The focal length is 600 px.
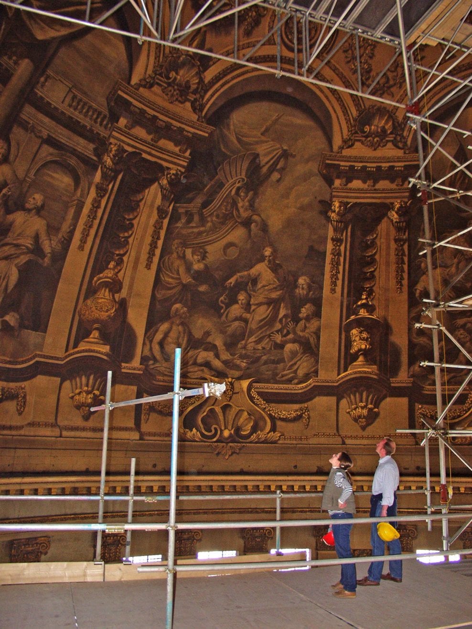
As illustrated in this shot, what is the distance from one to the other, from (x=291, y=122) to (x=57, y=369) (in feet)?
22.9

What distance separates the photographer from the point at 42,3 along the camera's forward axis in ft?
32.1

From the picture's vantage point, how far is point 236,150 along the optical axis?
1255 cm

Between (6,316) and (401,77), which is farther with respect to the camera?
(401,77)

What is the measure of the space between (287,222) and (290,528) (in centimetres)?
643

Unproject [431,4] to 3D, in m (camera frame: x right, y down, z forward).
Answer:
(3.09, -4.90, 9.45)

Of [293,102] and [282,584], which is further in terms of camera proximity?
[293,102]

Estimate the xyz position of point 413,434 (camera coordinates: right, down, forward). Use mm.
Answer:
(3798, 2583, 12844)

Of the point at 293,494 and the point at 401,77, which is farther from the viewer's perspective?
the point at 401,77

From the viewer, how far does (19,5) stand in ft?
24.9

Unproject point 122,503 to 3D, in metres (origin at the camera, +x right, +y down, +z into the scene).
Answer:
(-2.08, 3.47, 10.97)

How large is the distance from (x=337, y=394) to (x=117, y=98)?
7.43 meters

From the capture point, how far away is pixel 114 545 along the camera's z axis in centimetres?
1072

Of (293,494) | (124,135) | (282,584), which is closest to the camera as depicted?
(282,584)

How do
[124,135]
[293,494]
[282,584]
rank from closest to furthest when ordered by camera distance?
1. [282,584]
2. [293,494]
3. [124,135]

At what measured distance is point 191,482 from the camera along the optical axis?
11.5m

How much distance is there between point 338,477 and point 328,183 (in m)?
8.14

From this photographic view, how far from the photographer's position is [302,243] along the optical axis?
13.1 metres

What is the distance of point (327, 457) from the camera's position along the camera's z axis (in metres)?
12.6

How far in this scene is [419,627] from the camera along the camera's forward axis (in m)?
5.31

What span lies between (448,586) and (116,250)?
320 inches

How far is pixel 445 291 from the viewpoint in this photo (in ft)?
31.7

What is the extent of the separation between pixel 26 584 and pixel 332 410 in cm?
800
